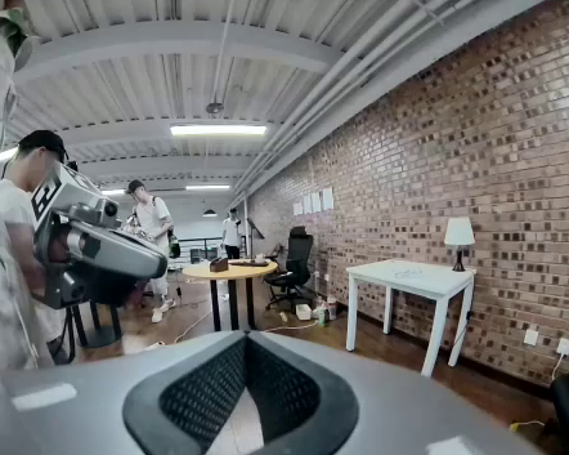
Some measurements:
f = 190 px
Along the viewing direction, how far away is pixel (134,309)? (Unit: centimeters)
224.7 centimeters.

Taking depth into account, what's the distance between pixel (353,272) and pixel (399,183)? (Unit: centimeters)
94.5 centimeters.

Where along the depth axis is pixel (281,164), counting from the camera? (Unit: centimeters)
404.5 centimeters.

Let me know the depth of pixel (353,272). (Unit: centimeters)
153.1 centimeters.

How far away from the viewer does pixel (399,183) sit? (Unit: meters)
1.727 meters.

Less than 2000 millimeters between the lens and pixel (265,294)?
No.

